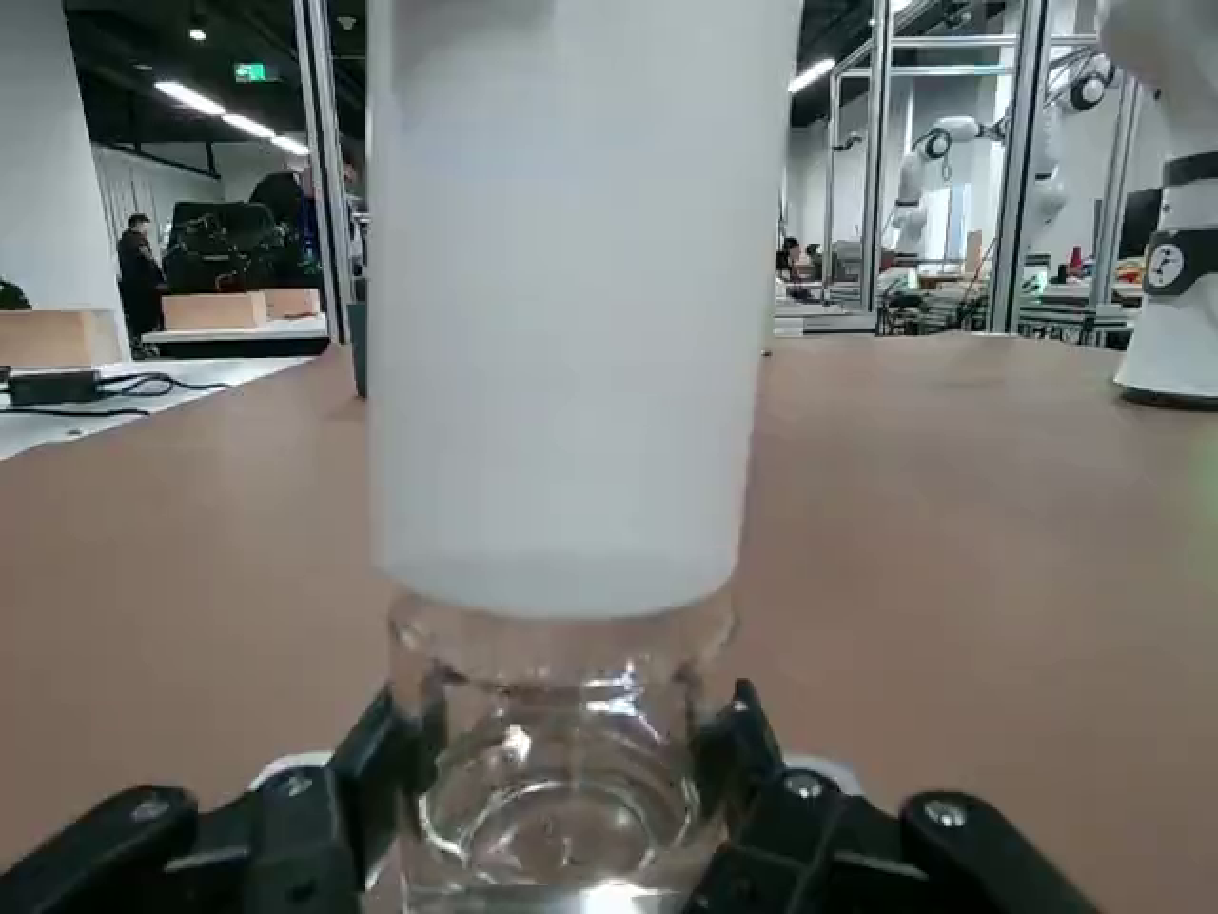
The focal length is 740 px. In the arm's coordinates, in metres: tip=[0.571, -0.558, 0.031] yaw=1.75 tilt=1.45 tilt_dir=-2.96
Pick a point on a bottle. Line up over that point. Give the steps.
Bottle: at (573, 147)
Going straight down, the gripper lands at: (581, 857)
Offset right in the picture ≈ 0.007 m
Offset up in the picture ≈ -0.033 m (as if seen from straight overhead; perspective puts the point's pixel above the landing spot)
Picture right, in the arm's axes = (cos(yaw), sin(yaw)) = (cos(1.75), sin(1.75)) = (-0.178, 0.984)
Picture up, in the arm's axes = (-sin(yaw), cos(yaw)) = (-0.984, -0.178)
Move = offset right × picture right + offset up × picture up = 0.007 × (-0.178, 0.984) + (-0.033) × (-0.984, -0.178) = (0.031, 0.013) m
Goal = tip + move = (0.571, -0.558) + (0.031, 0.013) = (0.602, -0.545) m
Distance to move = √(0.031² + 0.013²) = 0.034 m
Lined up to begin with (within 0.02 m)? 0.034 ≥ 0.02, so no
